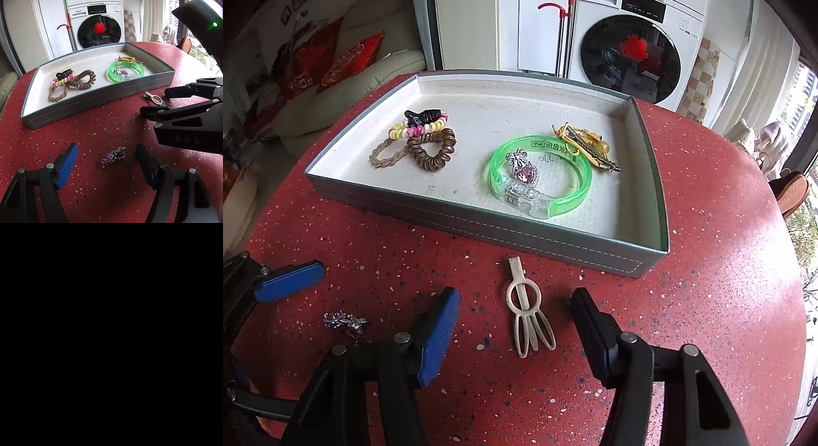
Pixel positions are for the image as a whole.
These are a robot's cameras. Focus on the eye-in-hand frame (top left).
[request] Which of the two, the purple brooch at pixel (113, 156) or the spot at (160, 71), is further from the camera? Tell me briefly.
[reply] the spot at (160, 71)
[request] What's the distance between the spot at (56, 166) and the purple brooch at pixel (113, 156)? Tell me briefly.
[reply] My estimate is 67 millimeters.
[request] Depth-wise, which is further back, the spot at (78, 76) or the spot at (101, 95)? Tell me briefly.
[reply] The spot at (78, 76).
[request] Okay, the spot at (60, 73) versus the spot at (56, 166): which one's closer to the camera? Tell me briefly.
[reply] The spot at (56, 166) is closer.
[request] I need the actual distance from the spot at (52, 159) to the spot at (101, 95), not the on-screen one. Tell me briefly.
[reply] It's about 116 millimeters.
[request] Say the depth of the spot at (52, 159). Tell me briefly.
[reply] Maybe 117 millimeters.
